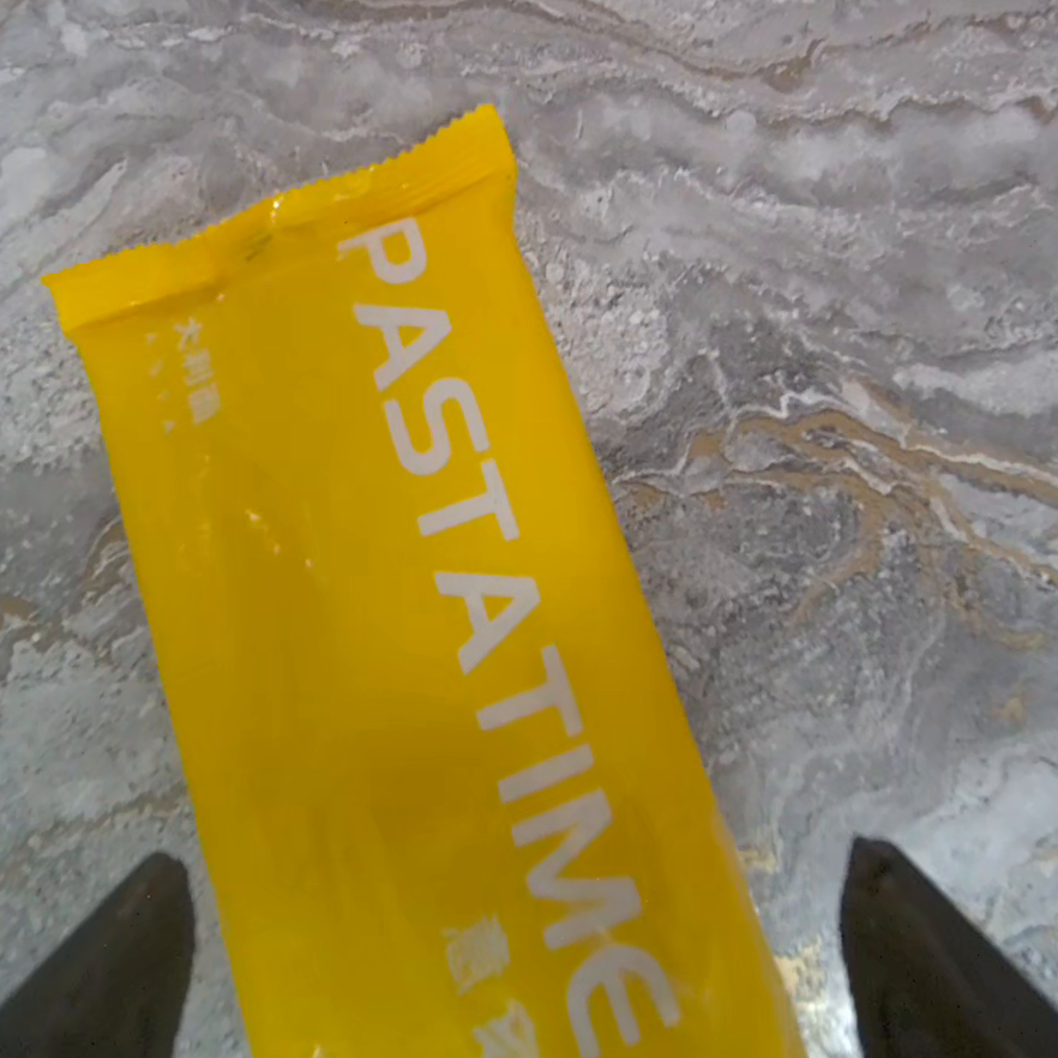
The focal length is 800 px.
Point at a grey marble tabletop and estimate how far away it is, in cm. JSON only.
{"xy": [1031, 292], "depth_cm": 16.0}
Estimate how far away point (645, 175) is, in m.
0.170
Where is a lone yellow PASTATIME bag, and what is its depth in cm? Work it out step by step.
Pixel: (431, 603)
Endpoints: (189, 788), (659, 639)
Size in pixels = √((659 − 189)² + (788 − 639)²) = 493 px
True size ≈ 8.2 cm
Distance from the camera = focal length × true size ÷ size in pixels = 800 × 8.2 ÷ 493 = 13.3 cm
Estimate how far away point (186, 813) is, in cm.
15.2
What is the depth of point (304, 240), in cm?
14.8
